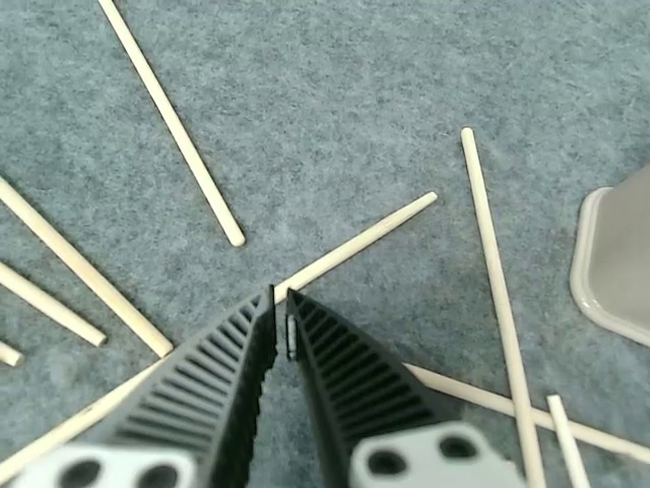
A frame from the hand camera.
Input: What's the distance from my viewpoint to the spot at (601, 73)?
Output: In this image, the depth of the spot at (601, 73) is roughly 230 mm.
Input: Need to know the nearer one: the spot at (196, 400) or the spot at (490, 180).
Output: Of the spot at (196, 400) and the spot at (490, 180), the one in front from the camera's view is the spot at (196, 400).
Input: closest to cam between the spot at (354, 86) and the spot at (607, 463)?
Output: For the spot at (354, 86) versus the spot at (607, 463), closer to the camera is the spot at (607, 463).
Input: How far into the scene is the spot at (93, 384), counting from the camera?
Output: As far as I can tell, the spot at (93, 384) is 149 mm from the camera.
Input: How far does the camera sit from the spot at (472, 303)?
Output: The depth of the spot at (472, 303) is 173 mm.
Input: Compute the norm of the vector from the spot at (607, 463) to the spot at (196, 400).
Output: From the spot at (607, 463) to the spot at (196, 400) it is 146 mm.
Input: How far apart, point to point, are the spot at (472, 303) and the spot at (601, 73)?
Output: distance from the spot at (472, 303) to the spot at (601, 73) is roughly 148 mm
